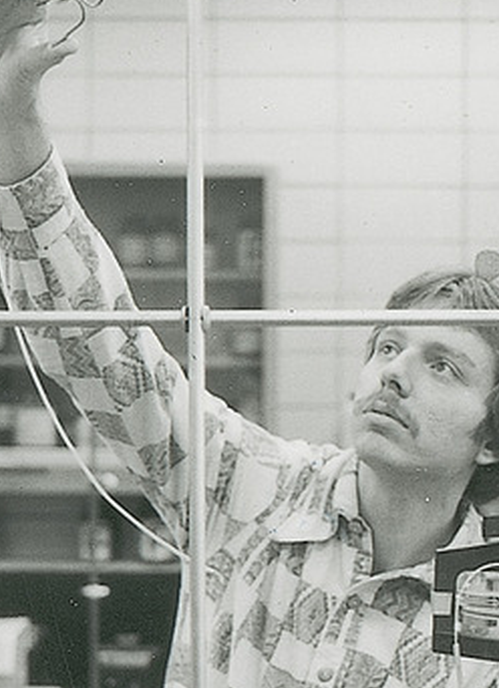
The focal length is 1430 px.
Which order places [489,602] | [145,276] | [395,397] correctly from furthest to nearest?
[145,276] → [395,397] → [489,602]

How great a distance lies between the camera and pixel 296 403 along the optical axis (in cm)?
306

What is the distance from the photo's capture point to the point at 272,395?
9.96 feet

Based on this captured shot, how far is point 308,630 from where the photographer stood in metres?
1.02

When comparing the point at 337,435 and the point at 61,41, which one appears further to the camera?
the point at 337,435

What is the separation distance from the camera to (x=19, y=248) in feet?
3.06

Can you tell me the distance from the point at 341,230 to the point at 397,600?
7.02 ft

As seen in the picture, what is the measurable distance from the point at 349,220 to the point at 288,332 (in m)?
0.28

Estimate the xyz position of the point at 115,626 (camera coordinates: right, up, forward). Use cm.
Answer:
(-27, -57, 282)

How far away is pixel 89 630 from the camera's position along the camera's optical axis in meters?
2.78

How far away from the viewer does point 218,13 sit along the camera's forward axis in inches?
118

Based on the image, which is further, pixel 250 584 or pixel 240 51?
pixel 240 51

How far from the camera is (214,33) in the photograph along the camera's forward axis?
9.86 ft

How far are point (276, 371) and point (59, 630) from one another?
2.34 feet

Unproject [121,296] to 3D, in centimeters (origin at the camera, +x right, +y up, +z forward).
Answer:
(-9, 3, 98)

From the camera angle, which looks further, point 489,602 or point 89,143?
point 89,143

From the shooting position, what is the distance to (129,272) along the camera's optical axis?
9.49 ft

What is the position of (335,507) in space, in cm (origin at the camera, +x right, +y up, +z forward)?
(6, -12, 103)

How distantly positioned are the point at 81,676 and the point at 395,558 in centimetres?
183

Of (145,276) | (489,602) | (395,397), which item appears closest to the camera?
(489,602)

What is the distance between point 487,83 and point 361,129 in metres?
0.28

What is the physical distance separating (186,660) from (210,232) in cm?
200

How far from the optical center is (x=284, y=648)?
1025 mm
